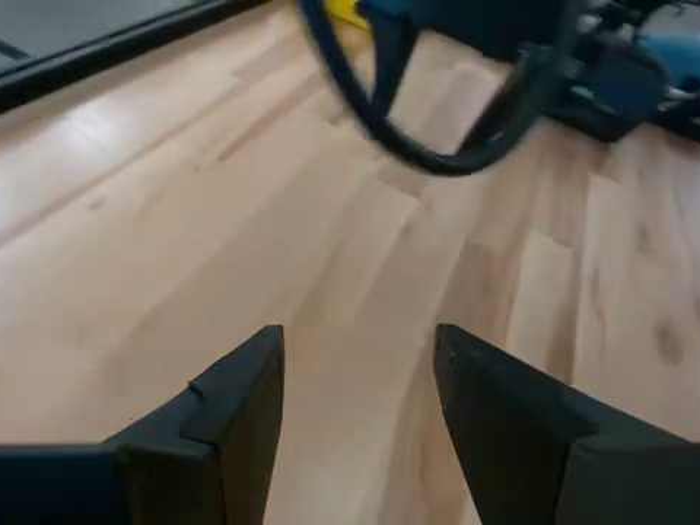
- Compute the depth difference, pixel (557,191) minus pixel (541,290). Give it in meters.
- 0.100m
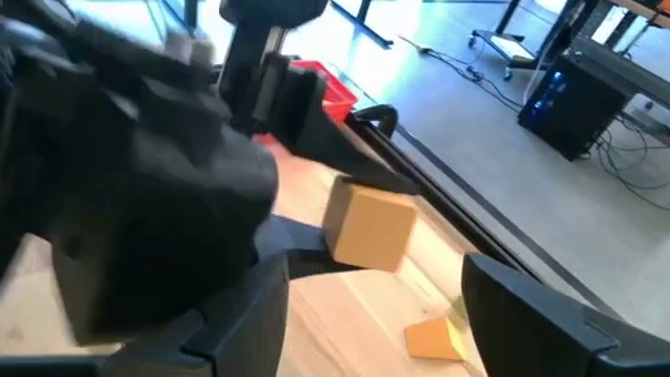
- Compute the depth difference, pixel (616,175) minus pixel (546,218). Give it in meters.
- 0.557m
